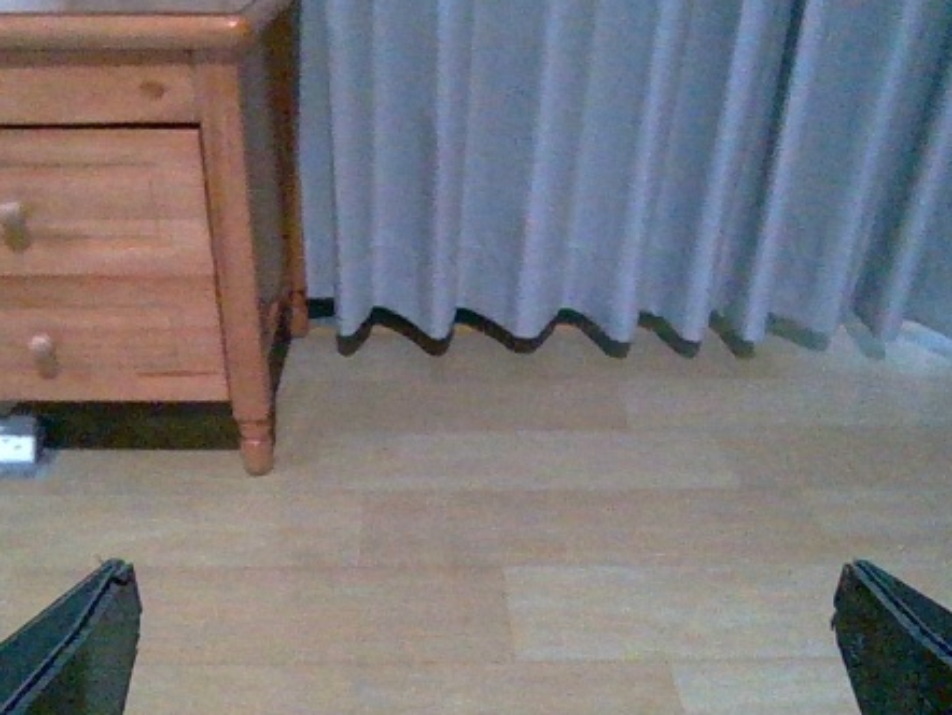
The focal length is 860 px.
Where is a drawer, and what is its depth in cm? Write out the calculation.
Pixel: (11, 203)
Opposite edges: (5, 130), (5, 274)
Apparent size = 274 - 130 = 144 px
True size ≈ 14.0 cm
Distance from the camera = focal length * true size / apparent size = 860 * 14.0 / 144 = 83.6 cm
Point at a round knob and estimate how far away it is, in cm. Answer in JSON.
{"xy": [39, 347], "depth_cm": 87.8}
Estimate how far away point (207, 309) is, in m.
0.867
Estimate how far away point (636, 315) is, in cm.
116.5
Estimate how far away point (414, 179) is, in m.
1.088
